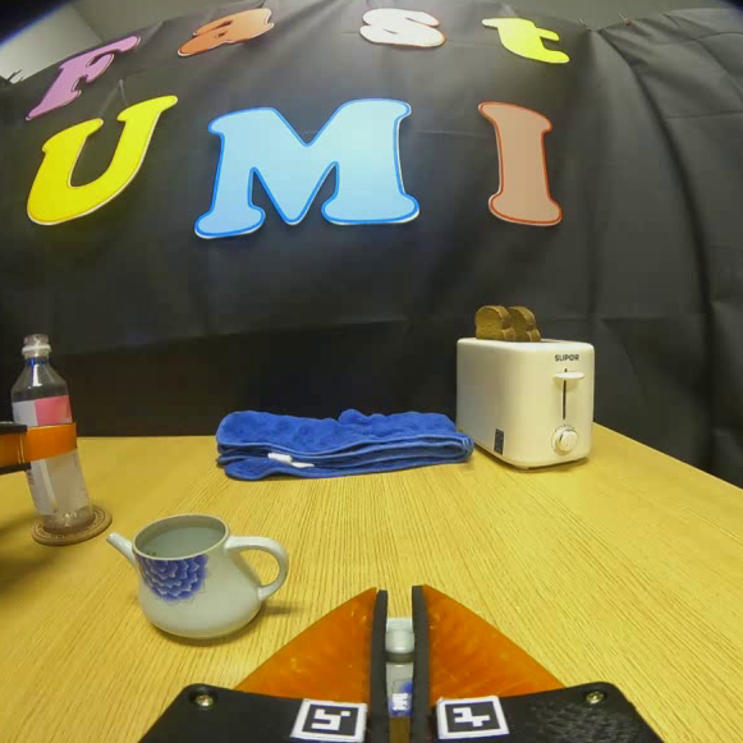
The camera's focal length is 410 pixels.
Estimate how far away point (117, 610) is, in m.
0.193
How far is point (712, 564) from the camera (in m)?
0.217
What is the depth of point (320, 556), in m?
0.291
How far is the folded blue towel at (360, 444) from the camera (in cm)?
54.4
